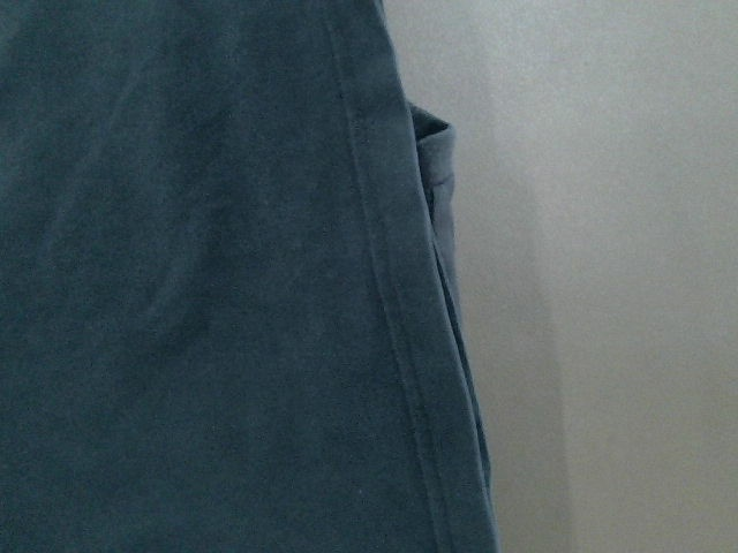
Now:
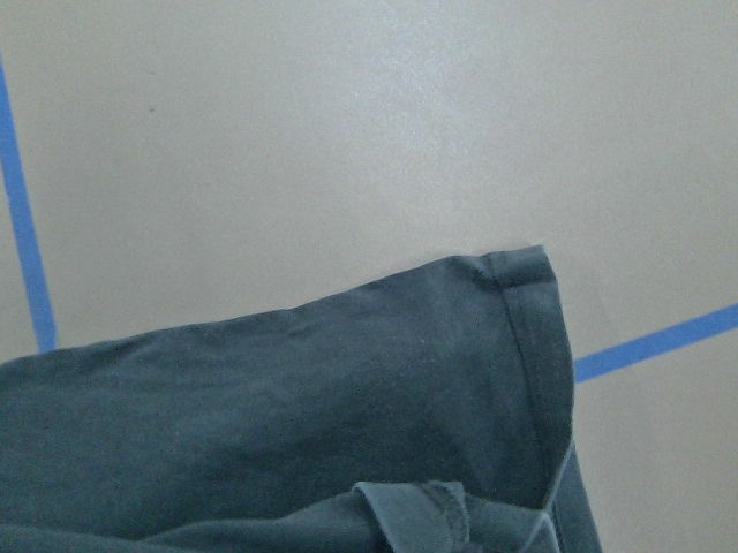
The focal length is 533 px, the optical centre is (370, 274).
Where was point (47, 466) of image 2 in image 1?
out of view
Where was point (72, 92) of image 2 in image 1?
out of view
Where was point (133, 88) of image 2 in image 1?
out of view
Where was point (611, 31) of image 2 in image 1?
out of view
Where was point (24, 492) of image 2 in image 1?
out of view
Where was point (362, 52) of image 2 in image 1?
out of view
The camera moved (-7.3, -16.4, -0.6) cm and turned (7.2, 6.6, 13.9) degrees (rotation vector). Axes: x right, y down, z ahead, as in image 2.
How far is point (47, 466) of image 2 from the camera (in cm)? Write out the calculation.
Same point in image 1: out of view, so can't triangulate
Estimated depth ~ 23.1 cm
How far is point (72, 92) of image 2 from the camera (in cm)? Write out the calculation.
Same point in image 1: out of view, so can't triangulate
Estimated depth ~ 27.1 cm
